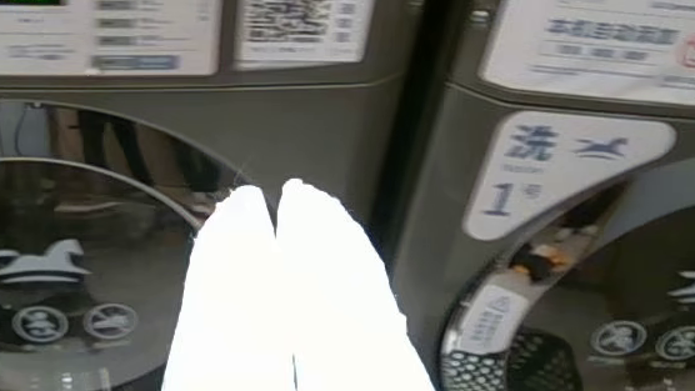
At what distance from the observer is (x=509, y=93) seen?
712 millimetres

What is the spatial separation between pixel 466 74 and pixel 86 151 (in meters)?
0.328

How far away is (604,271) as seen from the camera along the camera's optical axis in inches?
34.43

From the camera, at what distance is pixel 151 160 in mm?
711

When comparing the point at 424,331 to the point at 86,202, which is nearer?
the point at 86,202

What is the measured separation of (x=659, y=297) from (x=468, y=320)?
201mm

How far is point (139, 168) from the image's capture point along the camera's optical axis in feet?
2.352

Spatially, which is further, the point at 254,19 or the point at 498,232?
the point at 498,232

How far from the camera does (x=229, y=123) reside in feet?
2.297

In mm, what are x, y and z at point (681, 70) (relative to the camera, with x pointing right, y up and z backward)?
(260, 98, -709)

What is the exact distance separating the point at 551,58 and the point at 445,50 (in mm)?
86

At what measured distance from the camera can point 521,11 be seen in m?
0.668

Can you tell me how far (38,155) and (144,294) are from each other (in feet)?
0.693

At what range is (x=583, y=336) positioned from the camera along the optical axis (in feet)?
3.094

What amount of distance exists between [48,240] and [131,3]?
27.7 centimetres

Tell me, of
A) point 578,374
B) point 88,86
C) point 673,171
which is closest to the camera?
point 88,86

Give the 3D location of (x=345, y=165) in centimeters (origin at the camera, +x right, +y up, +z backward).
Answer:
(-0.5, 2.7, -76.7)

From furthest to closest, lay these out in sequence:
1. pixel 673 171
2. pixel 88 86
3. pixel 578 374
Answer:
pixel 578 374 → pixel 673 171 → pixel 88 86

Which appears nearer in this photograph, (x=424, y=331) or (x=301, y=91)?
(x=301, y=91)

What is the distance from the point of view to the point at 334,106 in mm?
716

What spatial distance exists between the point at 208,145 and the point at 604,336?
0.506 m

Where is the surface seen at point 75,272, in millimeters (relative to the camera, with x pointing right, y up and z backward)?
(-274, -78, -795)

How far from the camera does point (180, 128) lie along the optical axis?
0.690m
